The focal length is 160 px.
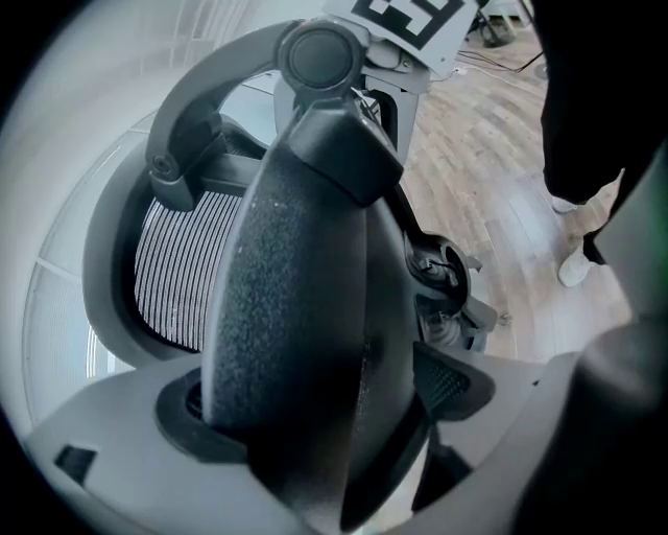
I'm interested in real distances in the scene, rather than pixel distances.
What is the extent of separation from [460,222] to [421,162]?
2.454ft

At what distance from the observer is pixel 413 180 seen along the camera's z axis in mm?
1225

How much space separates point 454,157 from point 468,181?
281 millimetres

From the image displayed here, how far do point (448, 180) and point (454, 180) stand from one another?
0.172 feet

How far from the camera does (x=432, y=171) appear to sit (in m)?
1.060

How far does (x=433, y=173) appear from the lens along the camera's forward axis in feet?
3.452

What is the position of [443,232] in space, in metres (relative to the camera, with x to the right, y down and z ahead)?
(0.738, -0.234, 0.932)

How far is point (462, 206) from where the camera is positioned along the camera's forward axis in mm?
829

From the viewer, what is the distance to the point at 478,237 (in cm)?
72.4

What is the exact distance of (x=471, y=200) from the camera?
2.562 ft

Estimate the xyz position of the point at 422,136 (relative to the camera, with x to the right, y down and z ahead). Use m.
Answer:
(0.882, -1.311, 1.186)

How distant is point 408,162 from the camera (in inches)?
51.42

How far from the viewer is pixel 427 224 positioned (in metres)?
1.053

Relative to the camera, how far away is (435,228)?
985 mm

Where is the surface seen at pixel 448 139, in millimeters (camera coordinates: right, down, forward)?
(964, -1079, 935)
